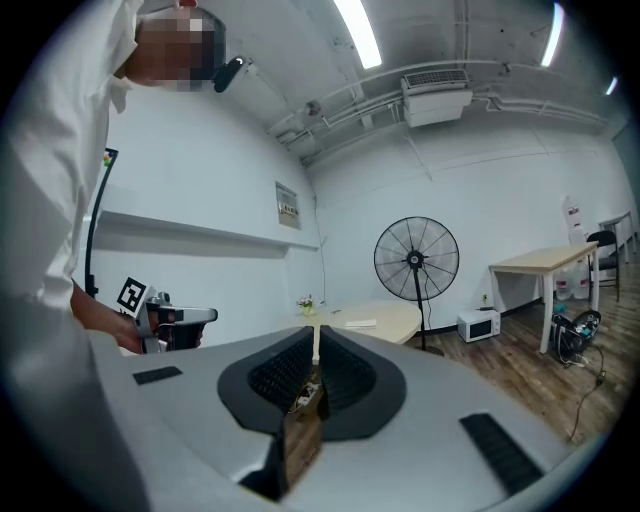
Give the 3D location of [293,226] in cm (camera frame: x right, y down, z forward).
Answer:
(-35.1, -36.2, 192.6)

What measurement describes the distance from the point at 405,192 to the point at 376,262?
1270 mm

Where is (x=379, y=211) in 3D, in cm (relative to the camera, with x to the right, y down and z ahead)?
(87.1, -63.3, 210.6)

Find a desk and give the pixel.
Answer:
(541, 262)

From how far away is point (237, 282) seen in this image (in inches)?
46.80

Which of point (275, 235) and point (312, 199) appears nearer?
point (275, 235)

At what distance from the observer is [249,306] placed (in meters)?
1.234

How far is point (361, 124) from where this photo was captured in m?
2.084

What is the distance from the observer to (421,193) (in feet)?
5.982

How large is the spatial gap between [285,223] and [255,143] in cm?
107.2

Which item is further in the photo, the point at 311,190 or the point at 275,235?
the point at 311,190

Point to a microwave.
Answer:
[479,324]

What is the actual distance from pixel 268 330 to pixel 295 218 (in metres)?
1.418

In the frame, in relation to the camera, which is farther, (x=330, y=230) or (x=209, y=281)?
(x=330, y=230)

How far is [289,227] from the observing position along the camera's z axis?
1791mm

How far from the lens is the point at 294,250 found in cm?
188.8

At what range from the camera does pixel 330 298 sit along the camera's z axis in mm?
2384

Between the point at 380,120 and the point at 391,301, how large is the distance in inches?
112.35

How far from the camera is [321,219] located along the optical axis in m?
2.541
